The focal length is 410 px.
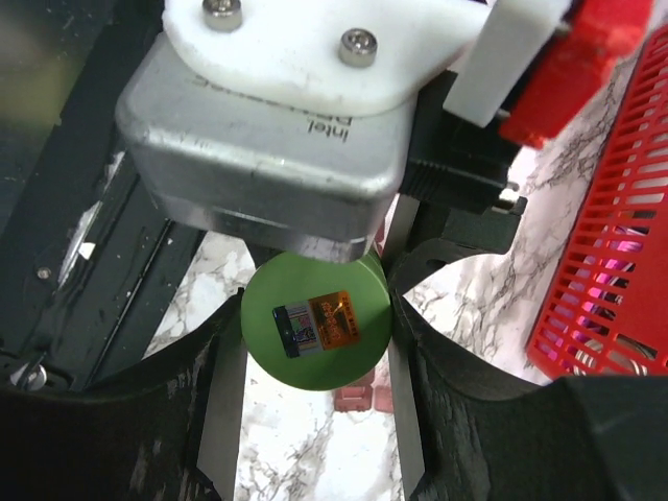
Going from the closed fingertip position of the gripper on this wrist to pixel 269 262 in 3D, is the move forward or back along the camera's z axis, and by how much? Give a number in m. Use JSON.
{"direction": "back", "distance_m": 0.018}

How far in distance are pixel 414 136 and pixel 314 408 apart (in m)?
0.415

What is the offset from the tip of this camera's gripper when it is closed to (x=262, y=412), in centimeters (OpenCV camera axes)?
(-7.1, 14.6, 27.4)

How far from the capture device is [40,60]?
356 mm

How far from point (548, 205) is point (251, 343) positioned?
411 mm

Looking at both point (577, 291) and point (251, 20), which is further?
point (577, 291)

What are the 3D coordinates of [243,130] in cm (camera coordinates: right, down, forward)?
(-1.2, -1.6, 5.4)

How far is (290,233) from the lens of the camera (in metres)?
0.068

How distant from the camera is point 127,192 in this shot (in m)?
0.381

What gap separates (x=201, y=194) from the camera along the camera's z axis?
6.2cm

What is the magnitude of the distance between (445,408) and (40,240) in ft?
1.363

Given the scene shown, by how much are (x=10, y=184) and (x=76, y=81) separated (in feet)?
0.358

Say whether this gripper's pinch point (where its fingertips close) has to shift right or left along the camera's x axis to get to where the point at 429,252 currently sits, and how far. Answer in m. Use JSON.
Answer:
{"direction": "right", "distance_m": 0.039}

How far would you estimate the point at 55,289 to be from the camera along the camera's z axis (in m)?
0.379

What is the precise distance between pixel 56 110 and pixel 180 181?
1.300 ft

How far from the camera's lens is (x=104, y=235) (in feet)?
1.256

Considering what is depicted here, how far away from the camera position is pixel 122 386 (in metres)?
0.085

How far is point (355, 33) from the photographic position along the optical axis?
0.186 ft

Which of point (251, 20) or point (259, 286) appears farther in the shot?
point (259, 286)

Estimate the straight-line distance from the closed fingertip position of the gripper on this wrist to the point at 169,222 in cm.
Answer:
29.4

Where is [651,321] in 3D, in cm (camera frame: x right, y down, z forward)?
(23.9, 5.2, 30.7)

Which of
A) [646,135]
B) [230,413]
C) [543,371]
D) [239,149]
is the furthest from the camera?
[646,135]

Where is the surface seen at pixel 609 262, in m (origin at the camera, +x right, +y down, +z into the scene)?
(0.252, 0.009, 0.375)

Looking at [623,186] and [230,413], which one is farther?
[623,186]

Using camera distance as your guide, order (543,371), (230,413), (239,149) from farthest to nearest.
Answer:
1. (230,413)
2. (543,371)
3. (239,149)

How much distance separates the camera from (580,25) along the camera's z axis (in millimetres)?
42

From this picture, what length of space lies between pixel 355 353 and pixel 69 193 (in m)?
0.356
